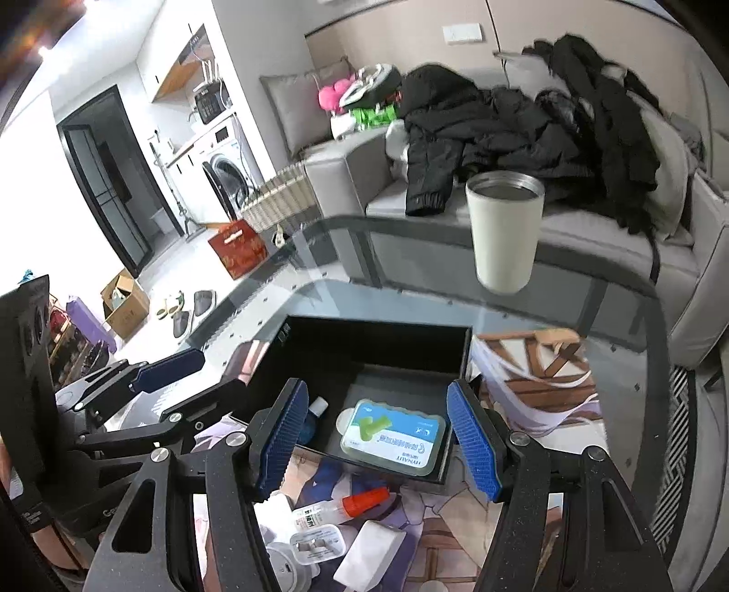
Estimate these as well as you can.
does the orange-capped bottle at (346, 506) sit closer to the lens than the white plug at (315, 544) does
No
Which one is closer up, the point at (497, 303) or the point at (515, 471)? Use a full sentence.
Depth-wise, of the point at (497, 303) and the point at (515, 471), the nearer is the point at (515, 471).
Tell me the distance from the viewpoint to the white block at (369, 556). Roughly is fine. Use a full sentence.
The white block at (369, 556) has a depth from the camera of 12 cm.
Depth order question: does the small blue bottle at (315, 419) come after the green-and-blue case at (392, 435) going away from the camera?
Yes
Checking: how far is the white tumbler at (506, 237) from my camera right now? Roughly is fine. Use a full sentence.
The camera depth at the white tumbler at (506, 237) is 25 cm.
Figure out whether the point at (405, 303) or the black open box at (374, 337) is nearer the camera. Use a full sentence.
Out of the black open box at (374, 337) and the point at (405, 303), closest to the camera is the black open box at (374, 337).
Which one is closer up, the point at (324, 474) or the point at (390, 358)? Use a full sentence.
Comparing the point at (324, 474) and the point at (390, 358), the smaller distance from the camera belongs to the point at (324, 474).
